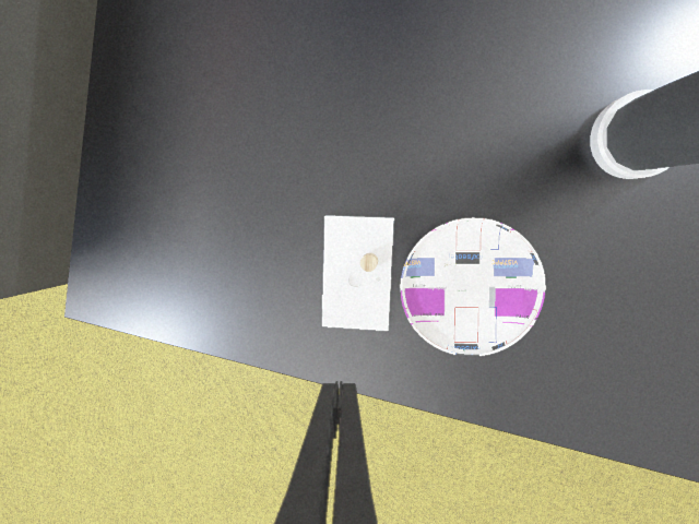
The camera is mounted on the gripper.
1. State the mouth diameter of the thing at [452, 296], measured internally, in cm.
16
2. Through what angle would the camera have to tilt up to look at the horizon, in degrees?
80
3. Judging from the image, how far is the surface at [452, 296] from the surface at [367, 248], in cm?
12
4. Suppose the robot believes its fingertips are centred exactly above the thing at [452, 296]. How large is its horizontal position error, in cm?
11
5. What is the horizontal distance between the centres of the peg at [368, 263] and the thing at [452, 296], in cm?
12
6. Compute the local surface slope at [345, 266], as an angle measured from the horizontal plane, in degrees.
0
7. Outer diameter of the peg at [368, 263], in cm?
2
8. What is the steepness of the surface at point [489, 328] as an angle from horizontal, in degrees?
0
